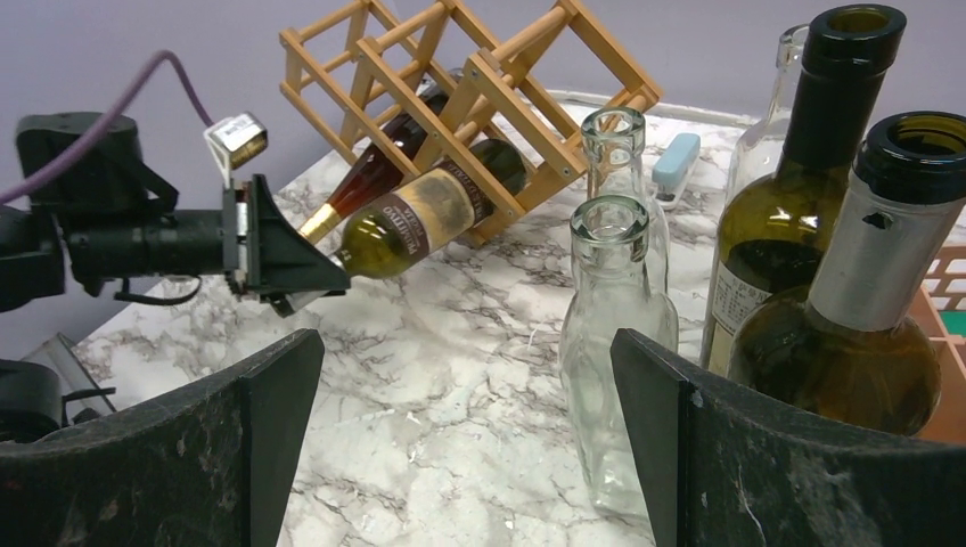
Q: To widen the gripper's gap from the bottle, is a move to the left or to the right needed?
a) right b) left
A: a) right
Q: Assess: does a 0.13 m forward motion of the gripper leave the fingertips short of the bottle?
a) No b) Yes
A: b) Yes
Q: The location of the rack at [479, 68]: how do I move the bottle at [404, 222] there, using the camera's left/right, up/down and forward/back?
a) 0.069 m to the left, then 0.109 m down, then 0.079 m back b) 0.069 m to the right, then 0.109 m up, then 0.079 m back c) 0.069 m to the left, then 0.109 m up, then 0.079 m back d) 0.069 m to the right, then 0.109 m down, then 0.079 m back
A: b) 0.069 m to the right, then 0.109 m up, then 0.079 m back
